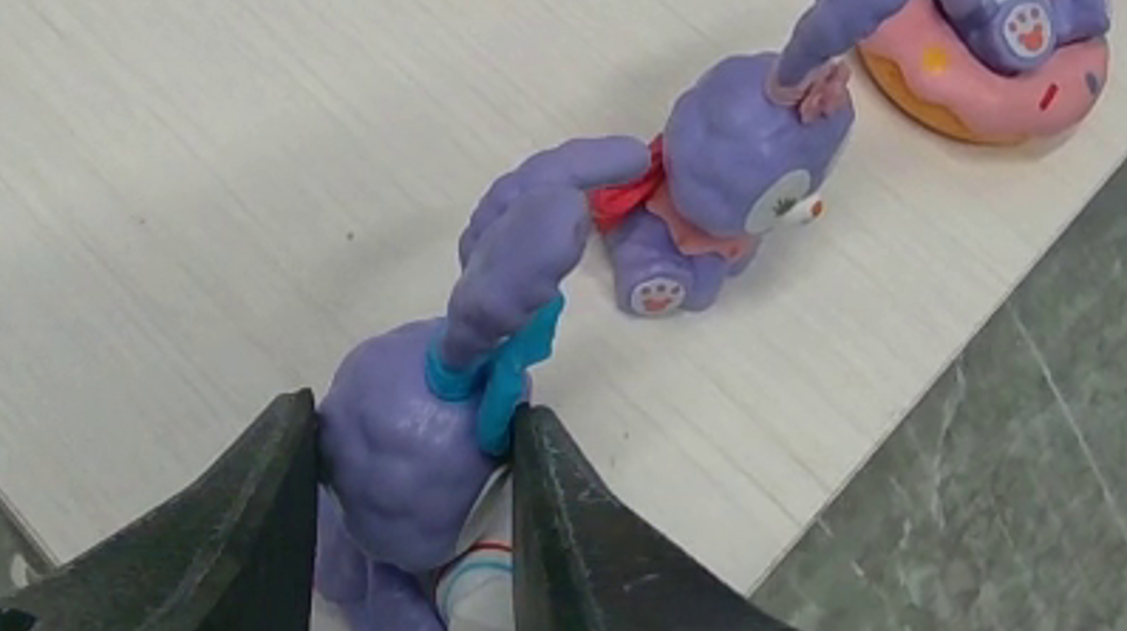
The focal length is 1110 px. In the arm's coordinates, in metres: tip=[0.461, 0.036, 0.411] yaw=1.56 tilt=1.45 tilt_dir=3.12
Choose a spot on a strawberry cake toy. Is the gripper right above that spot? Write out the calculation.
Strawberry cake toy: at (995, 52)
Spot straight below the gripper: (422, 430)
Error right in the image ~ 0.124 m
Error up in the image ~ 0.110 m
Image right, in the arm's axes = (cos(yaw), sin(yaw)) = (cos(1.56), sin(1.56)) = (0.011, 1.000)
Image up, in the arm's axes = (-sin(yaw), cos(yaw)) = (-1.000, 0.011)
Move = error right * image right + error up * image up = 0.124 * (0.011, 1.000) + 0.110 * (-1.000, 0.011) = (-0.109, 0.125) m
New position = tip + move = (0.461, 0.036) + (-0.109, 0.125) = (0.352, 0.161) m
Length of the move = sqrt((-0.109)**2 + 0.125**2) = 0.166 m
Lined up (within 0.02 m)? 0.166 >= 0.02, so no
